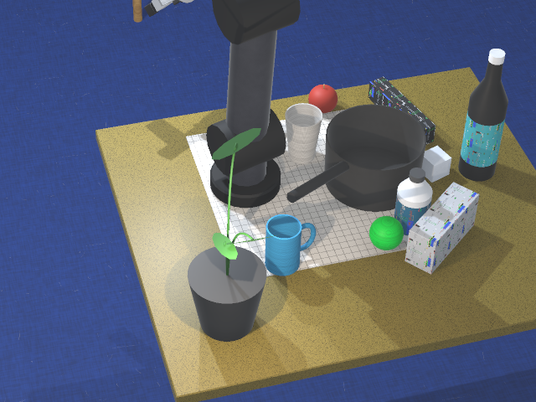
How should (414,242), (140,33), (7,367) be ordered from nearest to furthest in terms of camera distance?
(414,242) → (7,367) → (140,33)

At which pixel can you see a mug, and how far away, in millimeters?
[286, 244], 2482 millimeters

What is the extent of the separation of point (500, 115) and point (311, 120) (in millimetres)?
386

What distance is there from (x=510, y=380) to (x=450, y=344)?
0.913 m

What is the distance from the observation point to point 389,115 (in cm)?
274.4

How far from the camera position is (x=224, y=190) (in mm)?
2657

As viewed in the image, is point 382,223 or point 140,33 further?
point 140,33

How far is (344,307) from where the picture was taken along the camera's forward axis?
2.490 metres

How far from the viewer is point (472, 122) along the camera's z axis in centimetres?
265.7

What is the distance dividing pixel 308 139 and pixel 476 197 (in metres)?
0.363

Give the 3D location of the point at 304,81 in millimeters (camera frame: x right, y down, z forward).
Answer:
(113, -369, 4140)

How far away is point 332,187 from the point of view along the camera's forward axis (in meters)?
2.689

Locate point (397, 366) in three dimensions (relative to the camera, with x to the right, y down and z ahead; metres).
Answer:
(0.322, 0.412, 3.335)

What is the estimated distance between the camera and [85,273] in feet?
11.601

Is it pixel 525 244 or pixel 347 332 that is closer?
pixel 347 332

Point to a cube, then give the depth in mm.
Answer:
(435, 163), 2716 mm

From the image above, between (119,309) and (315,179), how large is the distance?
1.070 m

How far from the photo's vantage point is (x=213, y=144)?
2.630 m

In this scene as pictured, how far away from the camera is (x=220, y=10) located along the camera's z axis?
238.2 centimetres
